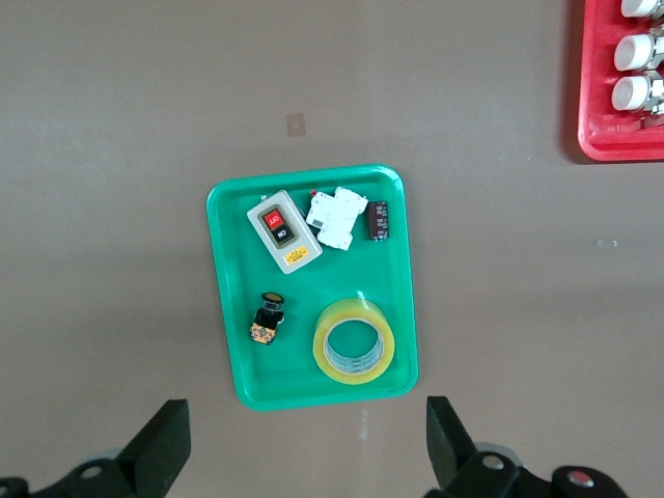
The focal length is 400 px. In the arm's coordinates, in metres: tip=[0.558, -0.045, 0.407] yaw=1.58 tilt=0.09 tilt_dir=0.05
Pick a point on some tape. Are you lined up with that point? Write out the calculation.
Tape: pixel (367, 367)
Where the gripper would land: (326, 246)
Gap right in the image: about 0.053 m
Gap up in the image: about -0.166 m
Image right, in the arm's axes = (cos(yaw), sin(yaw)) = (cos(1.58), sin(1.58)) = (-0.009, 1.000)
Image up, in the arm's axes = (-sin(yaw), cos(yaw)) = (-1.000, -0.009)
Move = gap right * image right + gap up * image up = 0.053 * (-0.009, 1.000) + (-0.166) * (-1.000, -0.009) = (0.166, 0.054) m
Target = tip + move = (0.558, -0.045) + (0.166, 0.054) = (0.724, 0.009) m
Length of the move = sqrt(0.166^2 + 0.054^2) = 0.175 m
Lined up (within 0.02 m)? 0.175 >= 0.02, so no
